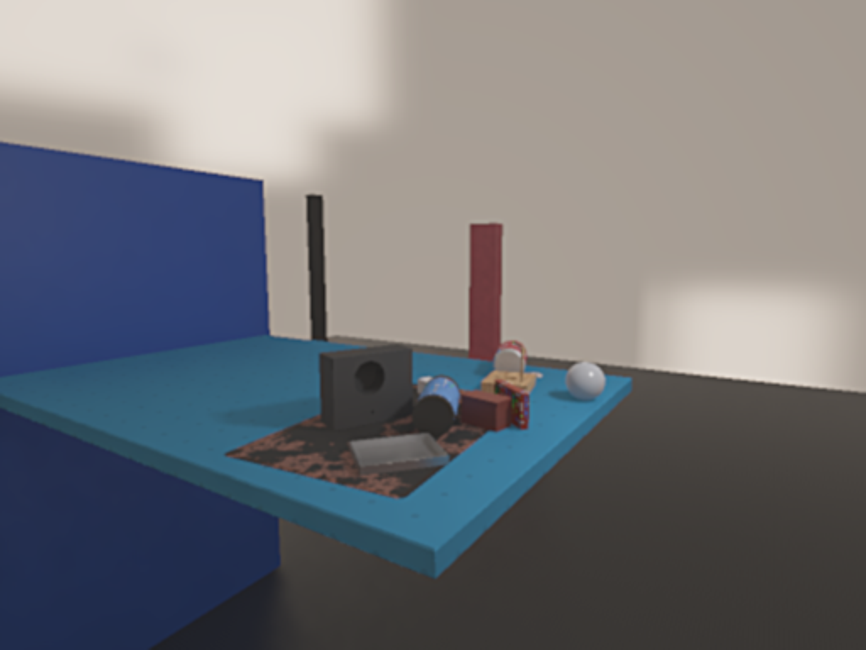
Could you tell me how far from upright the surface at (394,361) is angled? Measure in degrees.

Approximately 1 deg.

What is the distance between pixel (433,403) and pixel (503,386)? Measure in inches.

Approximately 5.5 in.

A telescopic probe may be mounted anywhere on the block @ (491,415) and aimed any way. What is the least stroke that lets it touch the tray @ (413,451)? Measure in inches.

Approximately 3.6 in.

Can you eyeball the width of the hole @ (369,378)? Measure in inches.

Approximately 2.1 in.

